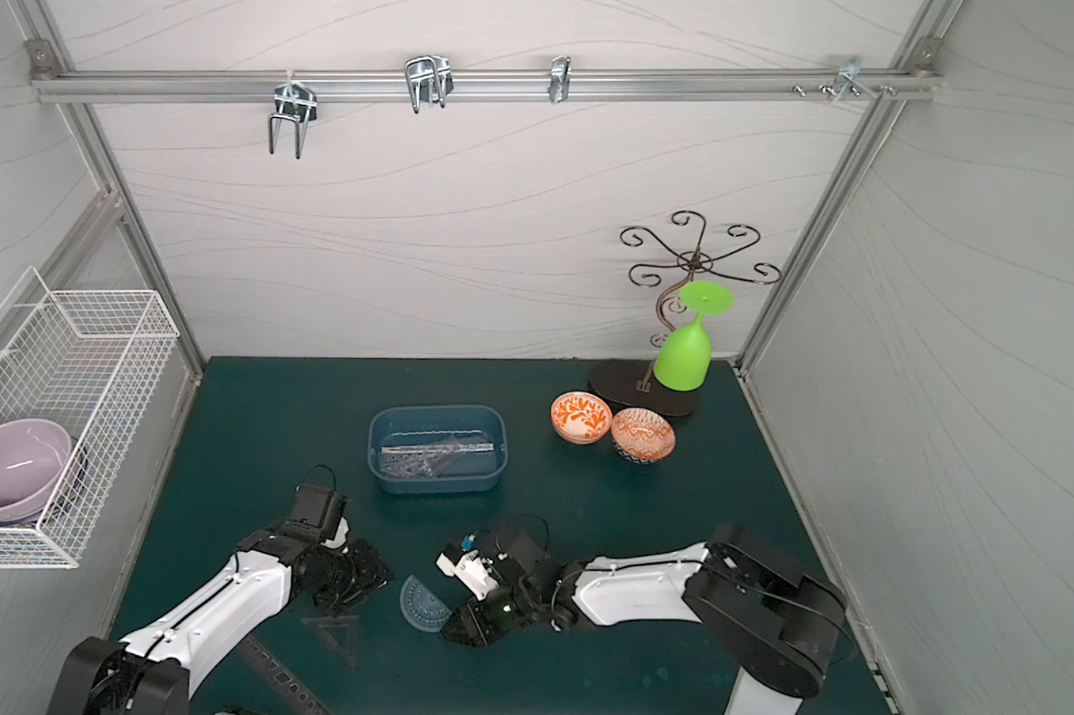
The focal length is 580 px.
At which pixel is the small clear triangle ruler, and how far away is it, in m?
(344, 640), 0.868 m
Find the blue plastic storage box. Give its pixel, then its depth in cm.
(412, 448), 107.8 cm
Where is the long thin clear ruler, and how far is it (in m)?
(428, 448), 1.076 m
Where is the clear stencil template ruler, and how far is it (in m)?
(423, 461), 1.064 m
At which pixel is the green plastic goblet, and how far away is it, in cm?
(684, 360), 93.4 cm
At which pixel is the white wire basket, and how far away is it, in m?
(62, 377), 0.774 m
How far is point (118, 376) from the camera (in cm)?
67.4
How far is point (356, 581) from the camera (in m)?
0.77
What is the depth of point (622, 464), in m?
1.04
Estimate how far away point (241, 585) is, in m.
0.56
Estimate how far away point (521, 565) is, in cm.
72.6
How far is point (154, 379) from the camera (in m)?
0.76
